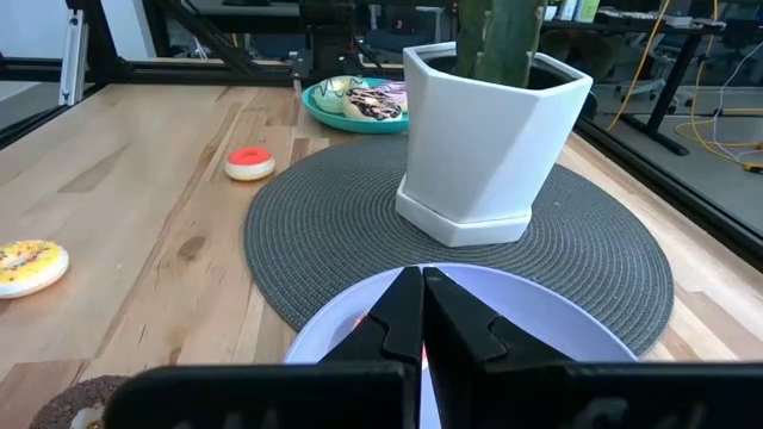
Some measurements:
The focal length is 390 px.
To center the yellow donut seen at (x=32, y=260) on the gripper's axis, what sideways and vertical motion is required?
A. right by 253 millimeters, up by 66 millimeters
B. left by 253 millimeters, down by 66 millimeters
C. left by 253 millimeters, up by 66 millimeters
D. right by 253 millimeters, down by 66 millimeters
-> B
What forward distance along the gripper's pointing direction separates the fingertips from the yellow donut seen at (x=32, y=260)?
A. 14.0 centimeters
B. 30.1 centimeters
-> A
